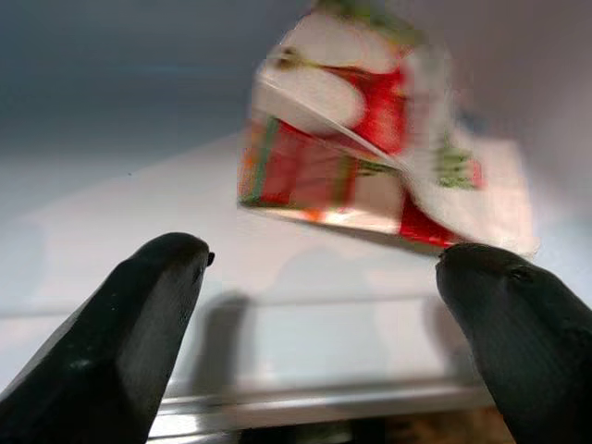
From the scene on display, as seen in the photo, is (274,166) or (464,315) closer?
(464,315)

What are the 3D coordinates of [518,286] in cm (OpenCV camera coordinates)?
(4.2, 1.3, 7.1)

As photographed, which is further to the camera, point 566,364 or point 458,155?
point 458,155

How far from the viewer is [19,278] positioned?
129mm

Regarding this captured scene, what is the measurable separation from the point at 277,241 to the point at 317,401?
0.06m

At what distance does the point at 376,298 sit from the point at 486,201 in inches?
2.72

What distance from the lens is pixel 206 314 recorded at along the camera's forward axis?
0.406 ft

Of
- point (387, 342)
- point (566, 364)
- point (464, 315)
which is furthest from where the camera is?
point (387, 342)

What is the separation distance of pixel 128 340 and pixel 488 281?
2.80 inches

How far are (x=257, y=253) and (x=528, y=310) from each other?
94 mm

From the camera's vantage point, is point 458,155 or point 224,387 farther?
point 458,155

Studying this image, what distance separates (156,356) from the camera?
0.247 ft

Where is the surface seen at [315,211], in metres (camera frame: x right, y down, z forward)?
(0.009, -0.002, 0.157)

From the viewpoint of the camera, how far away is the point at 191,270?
0.303 ft

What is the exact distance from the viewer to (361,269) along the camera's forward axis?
0.14 m

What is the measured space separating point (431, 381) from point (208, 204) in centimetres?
10.7

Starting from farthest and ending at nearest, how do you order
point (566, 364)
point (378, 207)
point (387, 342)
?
point (378, 207) → point (387, 342) → point (566, 364)

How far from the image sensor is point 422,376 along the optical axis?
4.52 inches

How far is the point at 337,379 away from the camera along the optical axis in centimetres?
11.3

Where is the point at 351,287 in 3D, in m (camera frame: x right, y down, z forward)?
(0.020, 0.025, 0.136)

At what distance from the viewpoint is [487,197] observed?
16.1 cm

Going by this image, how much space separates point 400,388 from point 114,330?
0.285 ft

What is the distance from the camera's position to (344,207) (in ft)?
0.51
